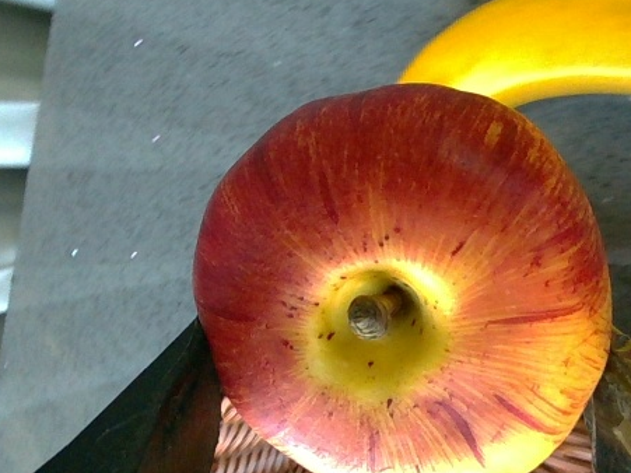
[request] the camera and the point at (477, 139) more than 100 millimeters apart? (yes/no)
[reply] no
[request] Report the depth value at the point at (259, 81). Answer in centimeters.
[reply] around 30.7 centimeters
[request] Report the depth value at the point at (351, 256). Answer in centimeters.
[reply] around 7.8 centimeters
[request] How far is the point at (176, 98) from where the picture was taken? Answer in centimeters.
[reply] around 35.1 centimeters
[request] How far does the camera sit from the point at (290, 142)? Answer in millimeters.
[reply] around 80 millimeters
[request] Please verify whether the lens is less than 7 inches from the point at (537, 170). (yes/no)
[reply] yes
